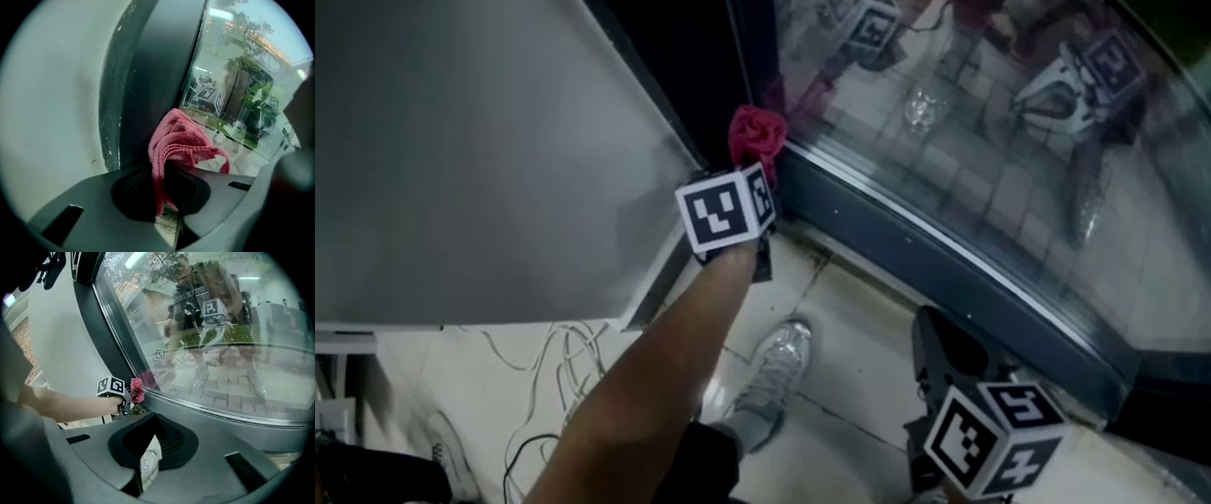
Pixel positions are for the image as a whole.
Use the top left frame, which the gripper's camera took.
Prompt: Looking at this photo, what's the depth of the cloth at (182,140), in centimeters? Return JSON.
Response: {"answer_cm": 9.8}

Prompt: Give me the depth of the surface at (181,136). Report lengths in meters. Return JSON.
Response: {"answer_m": 0.097}

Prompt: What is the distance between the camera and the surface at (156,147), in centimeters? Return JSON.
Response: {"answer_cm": 9.2}

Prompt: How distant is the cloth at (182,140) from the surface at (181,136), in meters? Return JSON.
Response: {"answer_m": 0.006}

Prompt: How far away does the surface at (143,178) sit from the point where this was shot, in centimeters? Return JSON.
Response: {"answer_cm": 7.0}

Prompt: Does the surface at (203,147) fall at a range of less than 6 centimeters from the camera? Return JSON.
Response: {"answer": false}

